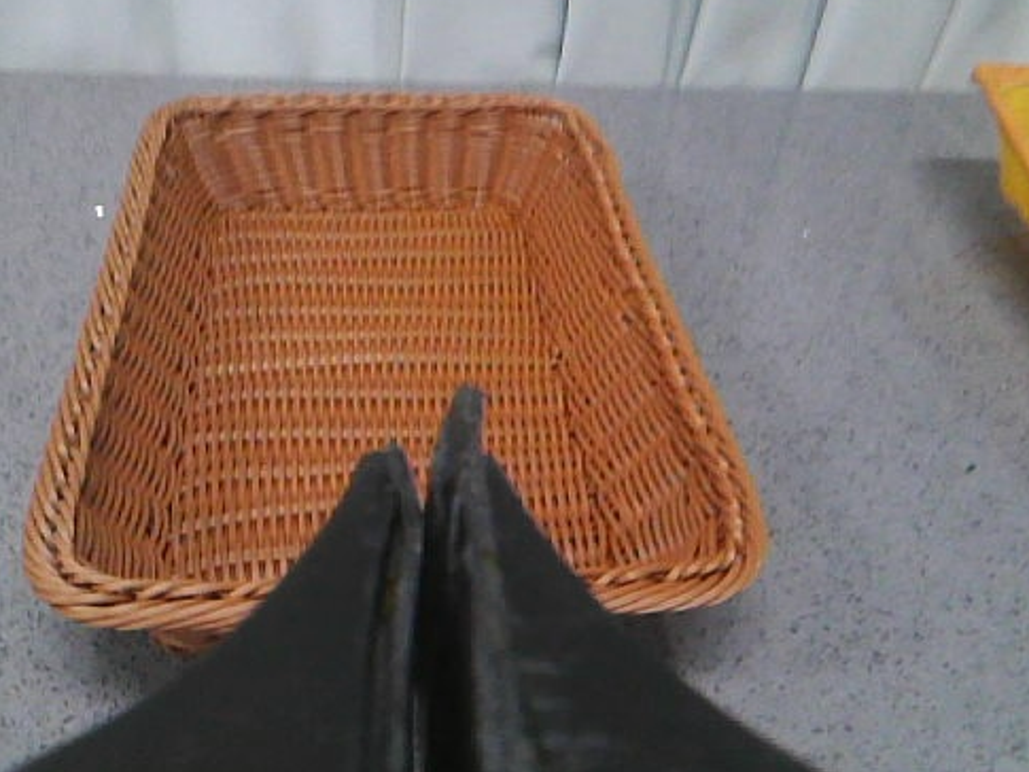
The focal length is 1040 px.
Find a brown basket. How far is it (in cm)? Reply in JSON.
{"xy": [325, 259], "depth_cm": 54.9}
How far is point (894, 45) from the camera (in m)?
0.775
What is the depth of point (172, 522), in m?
0.404
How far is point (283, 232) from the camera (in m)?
0.569
